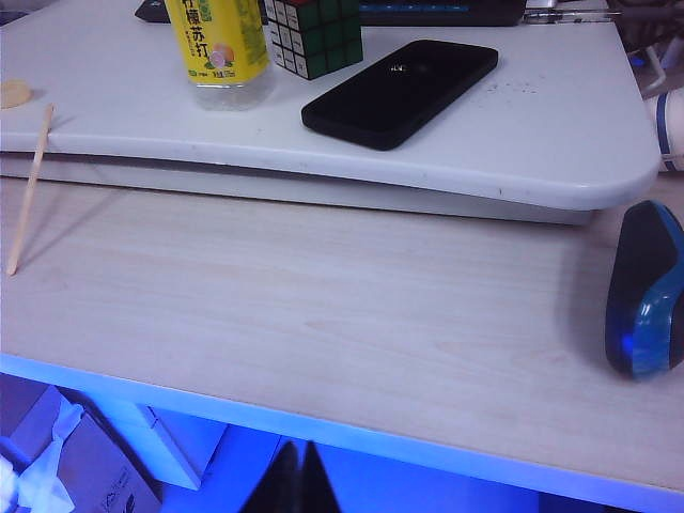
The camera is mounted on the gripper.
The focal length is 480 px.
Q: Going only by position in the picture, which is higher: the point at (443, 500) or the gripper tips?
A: the gripper tips
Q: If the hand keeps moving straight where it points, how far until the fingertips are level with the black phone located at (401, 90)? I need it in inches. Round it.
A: 12
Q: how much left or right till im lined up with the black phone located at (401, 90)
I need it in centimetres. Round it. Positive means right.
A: 4
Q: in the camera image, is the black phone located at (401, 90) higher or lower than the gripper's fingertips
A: higher
